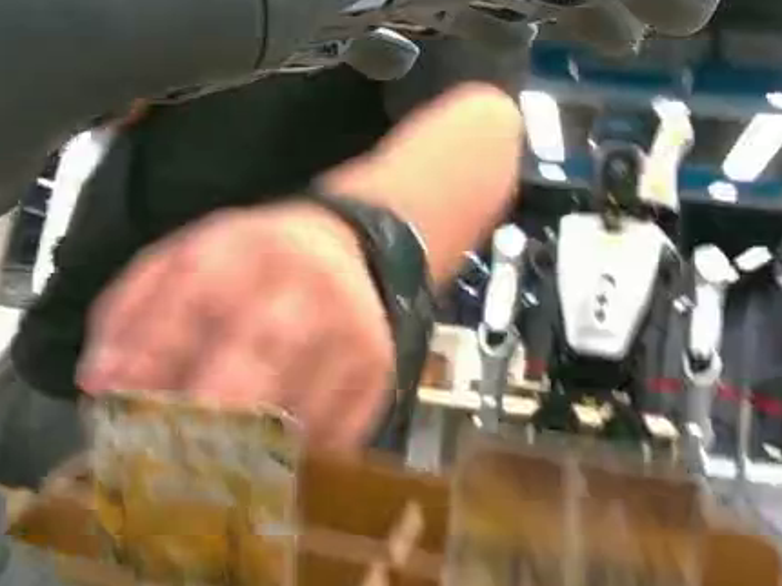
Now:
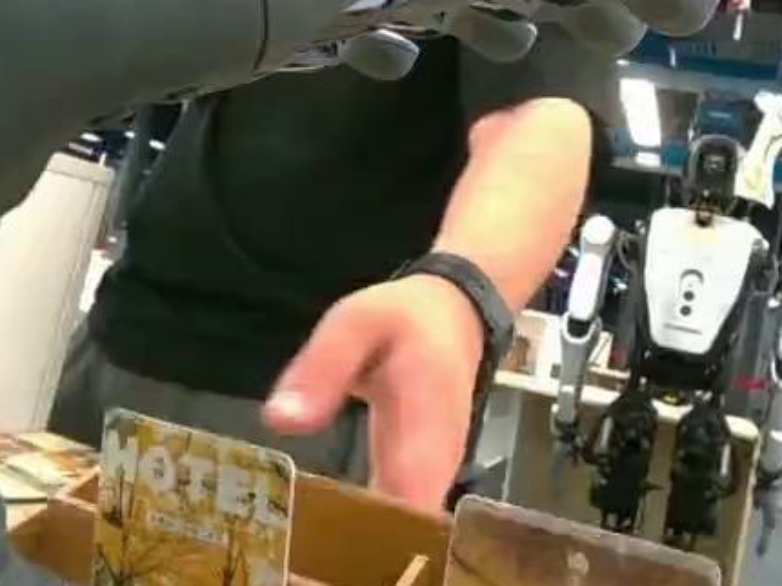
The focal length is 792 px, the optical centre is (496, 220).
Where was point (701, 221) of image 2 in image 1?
[608, 226]
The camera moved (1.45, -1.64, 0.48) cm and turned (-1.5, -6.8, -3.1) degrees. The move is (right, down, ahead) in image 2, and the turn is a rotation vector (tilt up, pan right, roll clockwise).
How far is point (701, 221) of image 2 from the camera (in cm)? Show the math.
Match in image 1: (608, 226)
Lens distortion: small
Corrected for the turn = (608, 226) rotated by (1.5, 6.8, 3.1) degrees = (706, 214)
Shift in y = 214 - 221 = -7 px, too small to triangulate
Depth ≈ 212.1 cm
